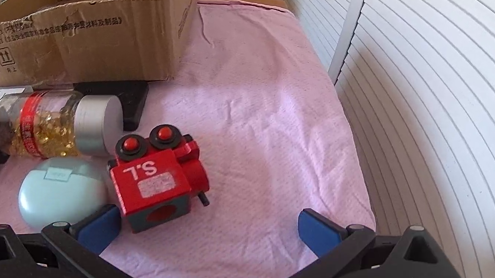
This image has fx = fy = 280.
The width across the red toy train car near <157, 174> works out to 47 millimeters.
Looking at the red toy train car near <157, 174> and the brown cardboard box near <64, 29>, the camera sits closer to the red toy train car.
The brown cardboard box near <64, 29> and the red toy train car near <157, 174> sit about 144 millimeters from each other.
